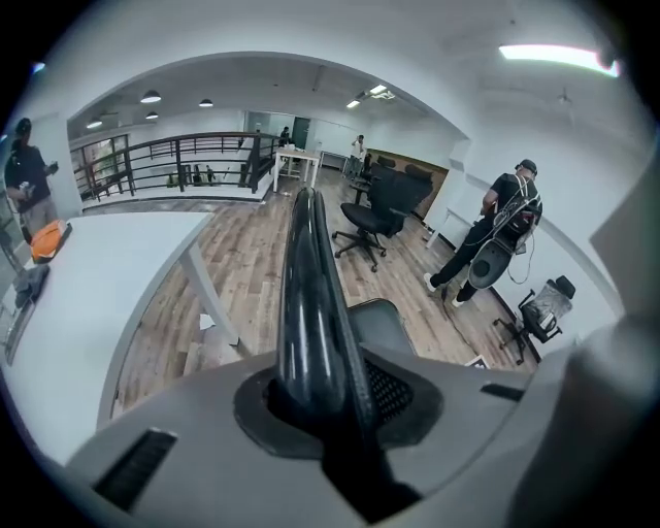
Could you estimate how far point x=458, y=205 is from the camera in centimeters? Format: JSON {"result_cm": 248}
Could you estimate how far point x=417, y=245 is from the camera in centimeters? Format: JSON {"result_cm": 237}
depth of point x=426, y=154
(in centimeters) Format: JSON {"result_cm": 313}
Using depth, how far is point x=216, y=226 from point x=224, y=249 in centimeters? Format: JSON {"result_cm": 49}
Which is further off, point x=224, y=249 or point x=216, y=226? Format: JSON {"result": "point x=216, y=226"}
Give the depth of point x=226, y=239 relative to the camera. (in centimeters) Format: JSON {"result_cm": 143}
